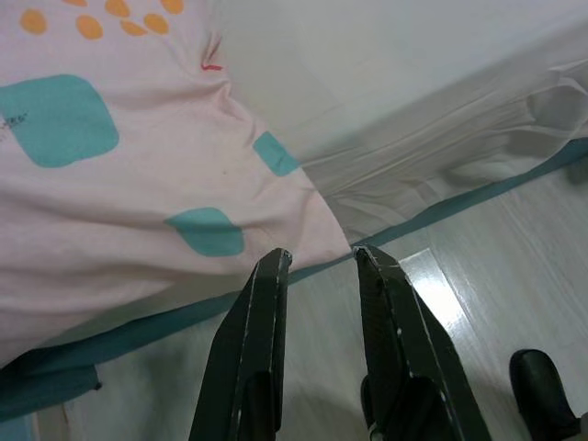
Query: How distant is the floor near (458, 277) from the point at (248, 211) in centimetres?
Result: 56.9 cm
Query: How far from the camera would you say the point at (481, 341) is in centimetres?
Result: 63.7 cm
Query: Next, the distance between the point at (141, 29) and the point at (325, 88). [centimetres]
Result: 14.0 cm
Query: At what distance from the camera does the floor near (458, 277) appear in centimetres?
Result: 67.1 cm
Query: In this image, is the point at (519, 127) over 50 cm away from the camera?
Result: no
Query: In the actual world, the point at (557, 305) is how far from the point at (384, 192) in centimetres?
Result: 47.1 cm
